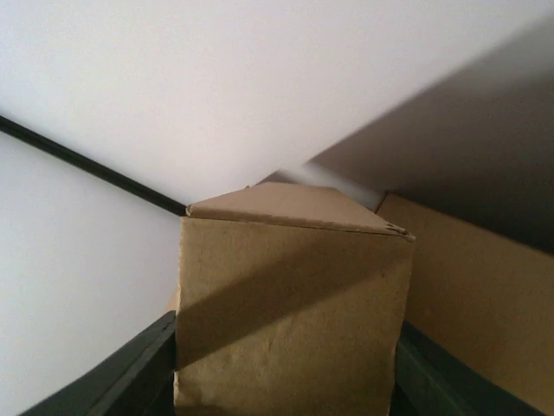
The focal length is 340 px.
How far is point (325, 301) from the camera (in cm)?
7.3
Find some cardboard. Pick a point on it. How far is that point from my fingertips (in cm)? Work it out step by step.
Where the fingertips would meet: at (280, 330), depth ≈ 9.5 cm
Cardboard: at (295, 277), depth ≈ 7.2 cm
Forward = object depth − fingertip depth = 7.2 − 9.5 = -2.3 cm
Right of the fingertips ≈ 0.3 cm
Down from the fingertips ≈ -1.9 cm
Distance = √(forward² + right² + down²) = √((-2.3)² + 0.3² + (-1.9)²) = 3.0 cm
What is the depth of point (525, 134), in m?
0.13
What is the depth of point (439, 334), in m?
0.15
